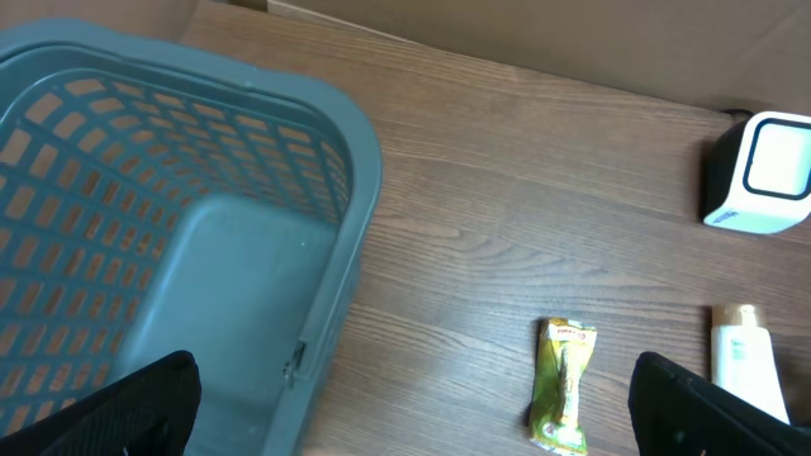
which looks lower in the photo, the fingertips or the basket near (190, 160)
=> the fingertips
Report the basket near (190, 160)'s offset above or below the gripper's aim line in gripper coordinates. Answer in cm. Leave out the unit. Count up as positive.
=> -5.0
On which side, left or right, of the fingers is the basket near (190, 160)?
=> left
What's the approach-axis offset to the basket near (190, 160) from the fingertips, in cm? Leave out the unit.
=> 34.0
